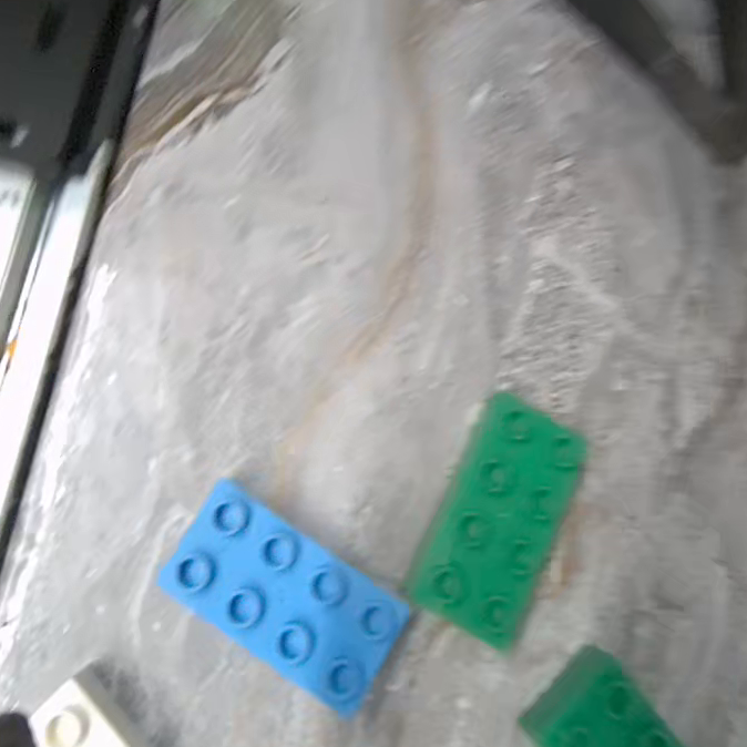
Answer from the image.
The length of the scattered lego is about three inches.
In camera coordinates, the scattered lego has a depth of eight inches.
